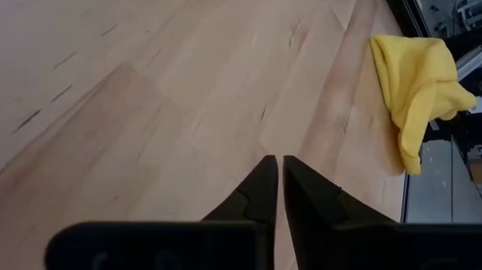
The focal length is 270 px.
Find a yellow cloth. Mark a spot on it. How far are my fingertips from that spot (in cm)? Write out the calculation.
Where the fingertips would meet: at (282, 169), depth ≈ 11.0 cm
Yellow cloth: at (426, 96), depth ≈ 32.8 cm
Ahead = object depth − fingertip depth = 32.8 − 11.0 = 21.8 cm
Right of the fingertips ≈ 19.5 cm
Down from the fingertips ≈ -5.0 cm
Straight-line distance = √(ahead² + right² + down²) = √(21.8² + 19.5² + (-5.0)²) = 29.7 cm
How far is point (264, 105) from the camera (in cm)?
19.7
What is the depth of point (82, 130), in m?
0.12
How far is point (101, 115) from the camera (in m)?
0.12
